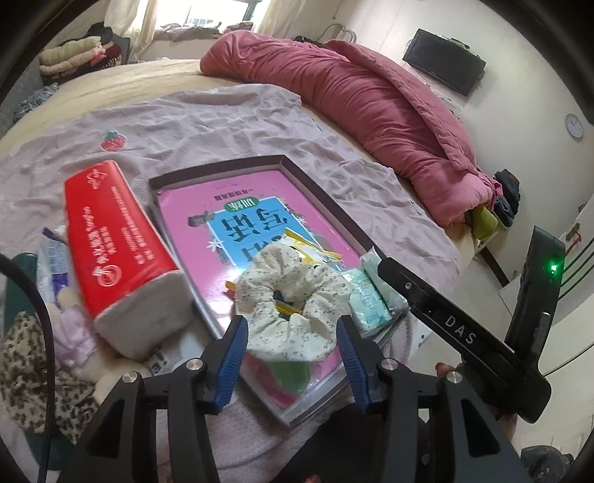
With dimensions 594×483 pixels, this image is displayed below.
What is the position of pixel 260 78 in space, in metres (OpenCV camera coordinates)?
(-0.139, -0.745, 0.710)

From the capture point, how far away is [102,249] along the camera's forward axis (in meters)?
0.113

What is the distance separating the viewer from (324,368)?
7.86 inches

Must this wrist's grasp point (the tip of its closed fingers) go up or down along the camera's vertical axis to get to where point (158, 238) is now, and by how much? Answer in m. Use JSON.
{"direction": "up", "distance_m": 0.049}

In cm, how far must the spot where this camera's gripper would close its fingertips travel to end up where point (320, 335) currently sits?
3.9

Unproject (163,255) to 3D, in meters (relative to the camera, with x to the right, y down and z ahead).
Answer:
(-0.085, -0.003, 0.131)

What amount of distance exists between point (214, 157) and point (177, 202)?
133 millimetres

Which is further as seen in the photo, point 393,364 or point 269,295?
point 269,295

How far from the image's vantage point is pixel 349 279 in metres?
0.240

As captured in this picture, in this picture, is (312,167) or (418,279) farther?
(312,167)

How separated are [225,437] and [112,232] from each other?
0.180m

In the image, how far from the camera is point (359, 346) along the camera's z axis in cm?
9.1

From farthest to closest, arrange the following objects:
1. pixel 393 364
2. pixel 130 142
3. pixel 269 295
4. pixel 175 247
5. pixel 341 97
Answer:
pixel 341 97 > pixel 130 142 > pixel 175 247 > pixel 269 295 > pixel 393 364

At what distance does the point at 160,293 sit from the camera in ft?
0.415

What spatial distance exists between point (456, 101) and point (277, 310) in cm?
241.7

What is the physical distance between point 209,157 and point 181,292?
0.914 feet

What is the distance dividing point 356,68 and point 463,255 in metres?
0.690

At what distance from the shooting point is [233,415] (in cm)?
15.0

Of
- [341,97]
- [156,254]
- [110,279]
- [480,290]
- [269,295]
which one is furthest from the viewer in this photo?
[480,290]

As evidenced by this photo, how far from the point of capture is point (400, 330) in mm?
266

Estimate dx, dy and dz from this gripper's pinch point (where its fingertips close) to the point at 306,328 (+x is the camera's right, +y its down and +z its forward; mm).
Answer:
(10, 15, 29)

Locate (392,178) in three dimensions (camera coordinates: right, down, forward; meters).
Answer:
(0.228, -0.187, 0.466)

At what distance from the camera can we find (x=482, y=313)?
116.7 cm

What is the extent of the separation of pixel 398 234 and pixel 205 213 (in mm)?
309

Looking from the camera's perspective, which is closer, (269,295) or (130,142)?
(269,295)

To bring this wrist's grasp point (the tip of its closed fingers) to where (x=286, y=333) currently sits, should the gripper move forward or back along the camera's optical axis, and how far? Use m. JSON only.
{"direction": "forward", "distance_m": 0.026}

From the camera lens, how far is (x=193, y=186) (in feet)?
0.902
